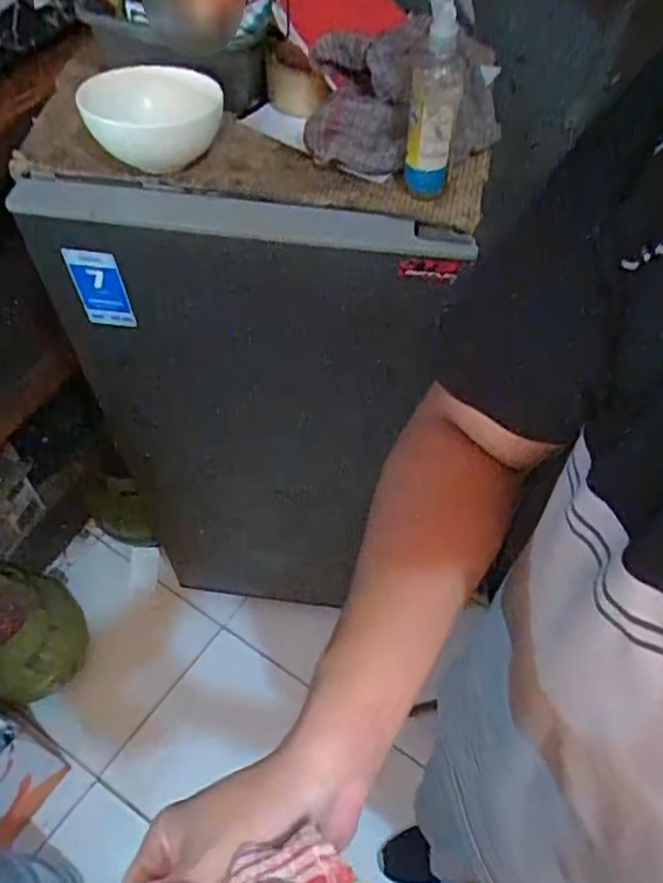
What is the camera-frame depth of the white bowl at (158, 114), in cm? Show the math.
Opposite edges: (76, 106), (224, 106)
Real span parallel to the image plane ≈ 15.7 cm
Span in pixels = 224 - 76 = 148 px
Focal length ≈ 660 px
Depth = focal length · real span / span in pixels = 660 · 15.7 / 148 = 70.0 cm
